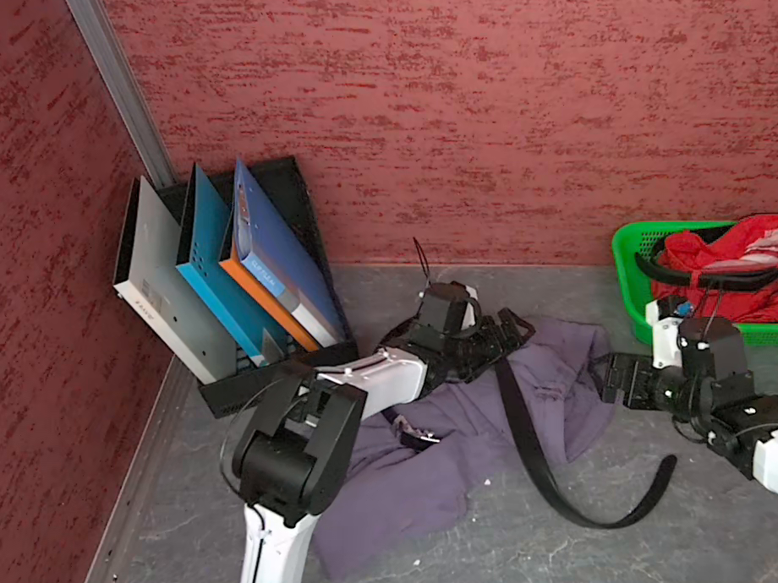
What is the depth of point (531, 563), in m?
0.867
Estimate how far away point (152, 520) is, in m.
0.910
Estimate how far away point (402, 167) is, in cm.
108.4
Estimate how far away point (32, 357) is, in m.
0.782
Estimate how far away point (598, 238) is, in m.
1.208
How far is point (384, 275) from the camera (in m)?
1.221
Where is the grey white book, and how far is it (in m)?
(149, 280), 0.835 m
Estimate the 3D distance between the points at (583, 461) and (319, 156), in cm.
67.8
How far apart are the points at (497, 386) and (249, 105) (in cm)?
60.6
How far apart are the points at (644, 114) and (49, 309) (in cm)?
92.4
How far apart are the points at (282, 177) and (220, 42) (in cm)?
21.7
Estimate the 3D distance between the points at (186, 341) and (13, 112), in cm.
35.2
